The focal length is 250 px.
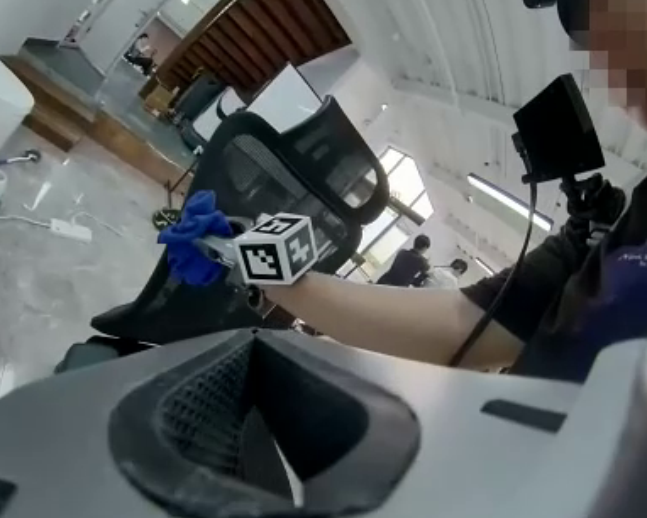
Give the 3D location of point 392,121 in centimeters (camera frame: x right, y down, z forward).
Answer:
(103.0, -185.3, 330.9)

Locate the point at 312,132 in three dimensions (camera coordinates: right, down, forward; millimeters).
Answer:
(-14, -255, 487)

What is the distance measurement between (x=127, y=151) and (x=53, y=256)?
1529 mm

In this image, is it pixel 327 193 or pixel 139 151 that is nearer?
pixel 327 193

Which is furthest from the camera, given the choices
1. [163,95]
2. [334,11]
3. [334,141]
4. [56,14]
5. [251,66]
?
[251,66]

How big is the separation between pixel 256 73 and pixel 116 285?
3.817m

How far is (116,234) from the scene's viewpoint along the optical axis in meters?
1.195

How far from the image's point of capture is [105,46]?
1.862 metres

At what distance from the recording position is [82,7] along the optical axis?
43.24 inches

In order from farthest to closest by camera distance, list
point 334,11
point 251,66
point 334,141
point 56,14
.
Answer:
1. point 251,66
2. point 334,11
3. point 56,14
4. point 334,141

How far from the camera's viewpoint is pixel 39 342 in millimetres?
545

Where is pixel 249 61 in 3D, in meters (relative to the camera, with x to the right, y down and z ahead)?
(-0.982, -2.986, 3.072)

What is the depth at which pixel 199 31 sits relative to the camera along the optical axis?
2.545m

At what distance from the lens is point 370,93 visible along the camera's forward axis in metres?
2.954

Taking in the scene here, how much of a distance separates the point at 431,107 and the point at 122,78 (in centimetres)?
470.3

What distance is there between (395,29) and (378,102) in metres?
1.025

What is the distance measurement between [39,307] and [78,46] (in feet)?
13.217

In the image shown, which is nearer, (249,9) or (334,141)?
(334,141)

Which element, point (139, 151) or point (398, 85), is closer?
point (139, 151)

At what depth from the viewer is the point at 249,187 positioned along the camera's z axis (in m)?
0.472

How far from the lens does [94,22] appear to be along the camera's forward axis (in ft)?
5.419

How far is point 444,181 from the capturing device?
421.9 cm

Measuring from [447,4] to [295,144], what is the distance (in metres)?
2.310
